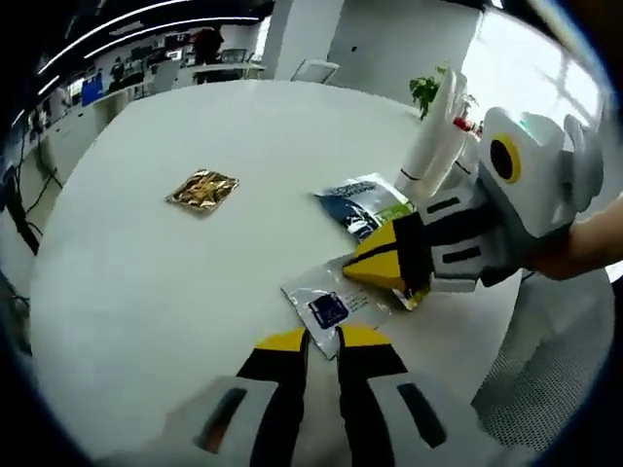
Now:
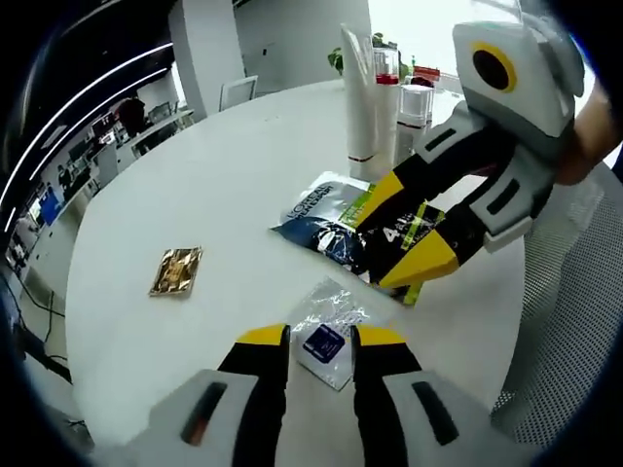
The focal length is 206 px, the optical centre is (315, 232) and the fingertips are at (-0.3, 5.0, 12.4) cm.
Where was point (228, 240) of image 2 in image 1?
[266, 186]
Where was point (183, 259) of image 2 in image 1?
[215, 183]
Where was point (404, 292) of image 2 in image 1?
[407, 298]
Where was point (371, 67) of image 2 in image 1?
[455, 109]
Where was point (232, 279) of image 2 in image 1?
[259, 219]
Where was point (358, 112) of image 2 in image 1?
[428, 138]
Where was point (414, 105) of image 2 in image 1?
[473, 155]
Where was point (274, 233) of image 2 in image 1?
[314, 199]
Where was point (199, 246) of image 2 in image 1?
[236, 178]
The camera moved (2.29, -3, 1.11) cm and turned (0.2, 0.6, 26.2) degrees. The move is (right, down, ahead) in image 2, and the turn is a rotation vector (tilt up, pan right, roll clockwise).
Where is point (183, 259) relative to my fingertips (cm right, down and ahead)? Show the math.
In image 1: (215, 183)
Lens distortion: too large to triangulate
Estimated depth ~ 19.5 cm
Right of the camera ~ -14.9 cm
Down from the camera ~ 3.0 cm
From the fingertips = (right, down, depth) - fingertips = (-14.9, 3.0, 19.5) - (-0.3, 5.0, 12.4) = (-14.6, -2.0, 7.1) cm
Between the fingers? no
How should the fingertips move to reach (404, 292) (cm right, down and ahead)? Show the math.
In image 1: (407, 298)
Lens distortion: too large to triangulate
Estimated depth ~ 14.7 cm
Right of the camera ~ 7.0 cm
Down from the camera ~ 4.7 cm
From the fingertips = (right, down, depth) - fingertips = (7.0, 4.7, 14.7) - (-0.3, 5.0, 12.4) = (7.3, -0.3, 2.3) cm
Between the fingers? no
